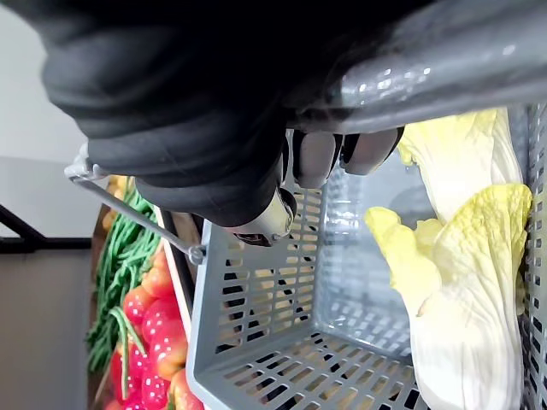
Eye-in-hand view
### Give me the depth of the spot at (179, 263). Tell me briefly.
Around 48.0 cm.

### Next, the distance between the spot at (103, 359) and the spot at (342, 354). Tell me briefly.
~61.9 cm

### Please tell me the depth of the spot at (342, 354) as seen from the camera. Tell me briefly.
Maybe 30.4 cm.

### how far is it the spot at (518, 254) to the spot at (179, 263)
Tell me briefly.
Roughly 45.5 cm in a straight line.

### Is the spot at (348, 98) less than 10 cm from the camera? Reply YES or NO.
YES

### Is the spot at (518, 254) nearer than 40 cm to the camera or not? Reply YES or NO.
YES

